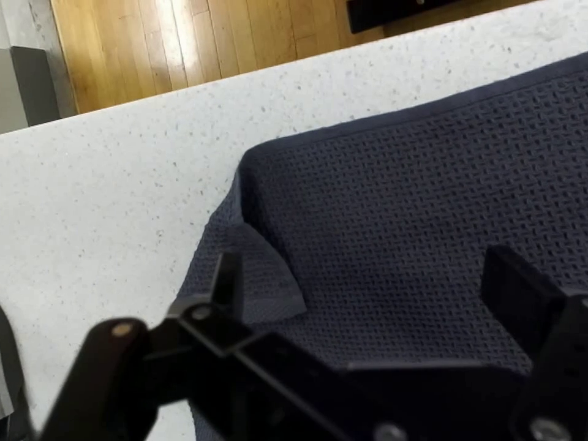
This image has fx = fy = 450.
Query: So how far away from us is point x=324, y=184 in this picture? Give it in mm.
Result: 263mm
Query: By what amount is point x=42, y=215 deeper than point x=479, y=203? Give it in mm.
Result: 144mm
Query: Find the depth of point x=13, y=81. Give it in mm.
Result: 1371mm
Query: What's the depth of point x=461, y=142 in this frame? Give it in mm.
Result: 227mm
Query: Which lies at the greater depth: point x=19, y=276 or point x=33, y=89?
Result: point x=33, y=89
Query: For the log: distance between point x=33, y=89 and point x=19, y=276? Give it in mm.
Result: 1281mm
